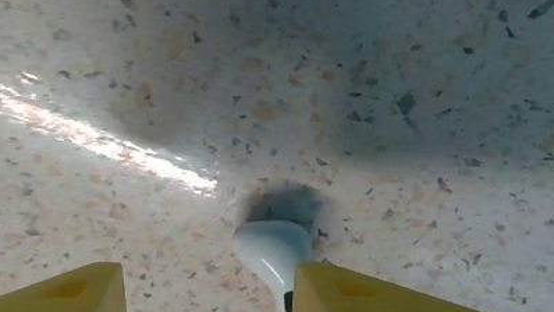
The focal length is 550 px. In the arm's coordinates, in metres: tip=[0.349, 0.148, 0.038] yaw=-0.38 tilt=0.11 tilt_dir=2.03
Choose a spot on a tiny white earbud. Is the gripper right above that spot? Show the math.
Tiny white earbud: pixel (270, 250)
Spot straight below the gripper: (217, 199)
Error right in the image ≈ 0.012 m
Error up in the image ≈ -0.006 m
Image right, in the arm's axes = (cos(yaw), sin(yaw)) = (cos(-0.38), sin(-0.38)) = (0.929, -0.371)
Image up, in the arm's axes = (-sin(yaw), cos(yaw)) = (0.371, 0.929)
Move = error right · image right + error up · image up = 0.012 · (0.929, -0.371) + (-0.006) · (0.371, 0.929) = (0.009, -0.010) m
New position = tip + move = (0.349, 0.148) + (0.009, -0.010) = (0.358, 0.138) m
Length of the move = √(0.009² + (-0.010)²) = 0.013 m
Lined up (within 0.02 m)? 0.013 < 0.02, so yes
